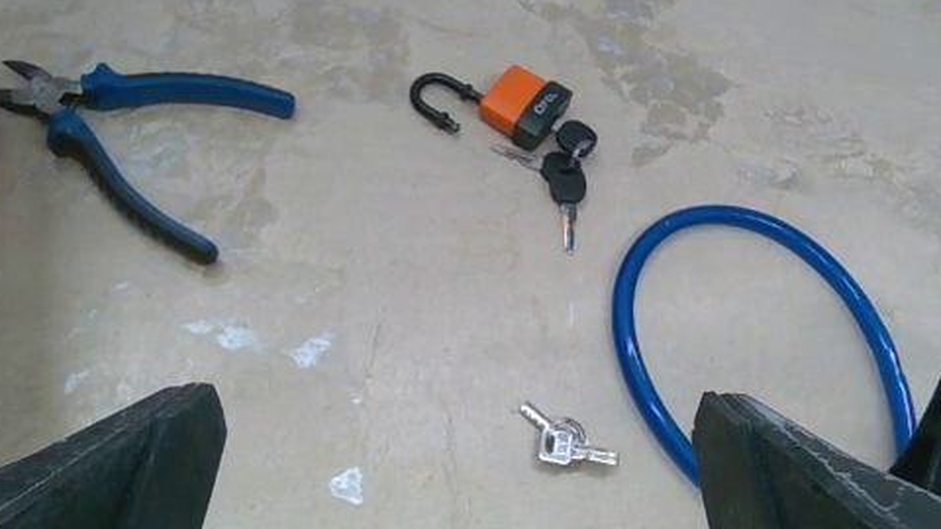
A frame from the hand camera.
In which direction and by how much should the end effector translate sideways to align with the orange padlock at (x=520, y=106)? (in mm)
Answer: 20 millimeters to the right.
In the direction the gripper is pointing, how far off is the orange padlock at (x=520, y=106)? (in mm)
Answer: 324 millimeters.
